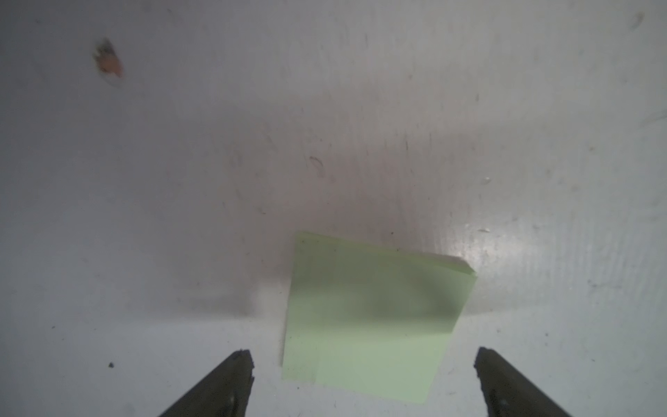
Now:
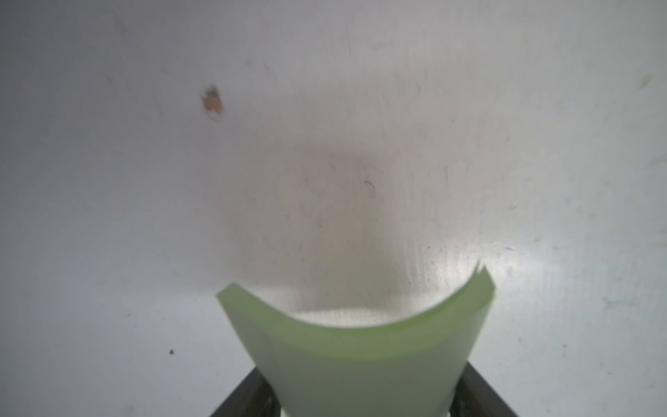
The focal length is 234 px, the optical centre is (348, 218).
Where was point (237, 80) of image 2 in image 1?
[136, 30]
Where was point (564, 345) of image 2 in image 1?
[546, 334]
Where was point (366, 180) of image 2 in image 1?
[312, 156]
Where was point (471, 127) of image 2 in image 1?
[433, 84]
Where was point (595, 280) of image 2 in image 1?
[579, 262]
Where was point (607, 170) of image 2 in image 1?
[593, 133]
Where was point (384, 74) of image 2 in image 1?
[322, 17]
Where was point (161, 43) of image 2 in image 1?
out of view
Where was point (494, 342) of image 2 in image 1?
[470, 335]
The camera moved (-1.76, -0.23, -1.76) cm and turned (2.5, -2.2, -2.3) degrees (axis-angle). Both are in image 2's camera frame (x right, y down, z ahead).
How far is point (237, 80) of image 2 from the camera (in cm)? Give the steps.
In image 1: (136, 30)
Lens distortion: small, but non-square pixels can throw off triangulation
Estimated depth ≈ 10.1 cm
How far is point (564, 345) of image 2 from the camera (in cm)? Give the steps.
In image 1: (546, 334)
Lens distortion: small, but non-square pixels can throw off triangulation
Estimated depth ≈ 12.3 cm
